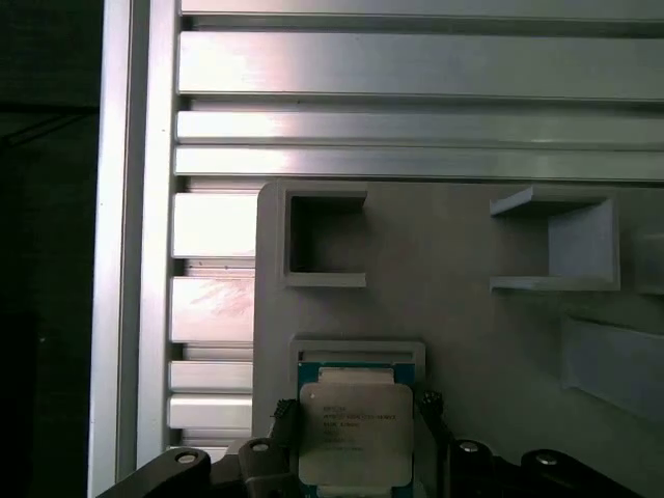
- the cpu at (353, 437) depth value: 15.2 cm.
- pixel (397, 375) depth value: 16.5 cm.
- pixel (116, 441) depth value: 19.2 cm.
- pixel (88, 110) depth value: 94.4 cm.
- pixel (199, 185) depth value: 20.1 cm.
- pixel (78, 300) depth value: 103.4 cm.
